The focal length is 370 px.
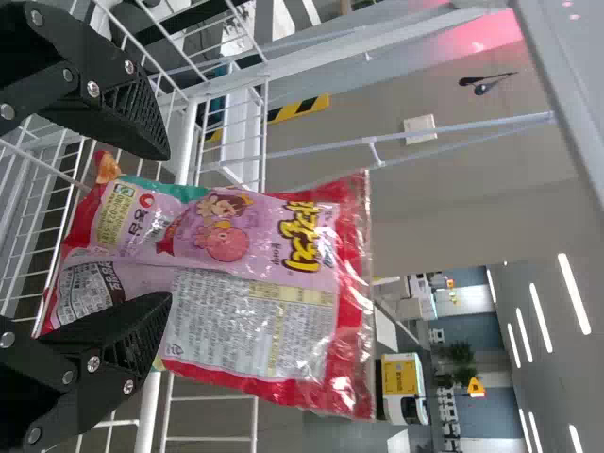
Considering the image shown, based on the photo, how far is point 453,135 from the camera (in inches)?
56.00

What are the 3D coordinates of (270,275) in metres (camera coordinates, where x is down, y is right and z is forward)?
(0.031, -0.022, 0.229)

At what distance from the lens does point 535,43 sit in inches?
11.71

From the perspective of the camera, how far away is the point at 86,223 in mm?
248

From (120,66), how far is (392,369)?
15.027 ft

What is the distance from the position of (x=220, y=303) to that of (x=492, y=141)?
4.523 ft

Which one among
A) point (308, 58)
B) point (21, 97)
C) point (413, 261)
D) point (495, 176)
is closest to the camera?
point (21, 97)

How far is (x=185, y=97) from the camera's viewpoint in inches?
16.61

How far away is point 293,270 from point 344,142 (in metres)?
1.031

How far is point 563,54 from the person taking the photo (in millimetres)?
285

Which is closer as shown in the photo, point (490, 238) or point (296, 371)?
point (296, 371)

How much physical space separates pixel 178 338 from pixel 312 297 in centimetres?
8.4

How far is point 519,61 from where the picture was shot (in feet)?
4.659

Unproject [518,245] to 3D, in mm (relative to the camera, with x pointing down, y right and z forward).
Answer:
(97, 954, 1661)

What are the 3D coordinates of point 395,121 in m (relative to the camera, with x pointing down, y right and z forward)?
(-0.429, 0.372, 1.542)

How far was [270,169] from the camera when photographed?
5.634 feet

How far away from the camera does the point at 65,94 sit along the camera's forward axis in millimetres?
104

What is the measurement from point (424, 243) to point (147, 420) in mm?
1490

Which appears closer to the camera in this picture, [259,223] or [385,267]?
[259,223]

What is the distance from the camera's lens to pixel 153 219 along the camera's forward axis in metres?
0.260

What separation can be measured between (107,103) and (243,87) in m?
0.316

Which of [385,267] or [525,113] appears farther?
[385,267]

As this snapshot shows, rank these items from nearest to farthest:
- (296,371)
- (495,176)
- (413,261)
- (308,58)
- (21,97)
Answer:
(21,97)
(296,371)
(308,58)
(495,176)
(413,261)
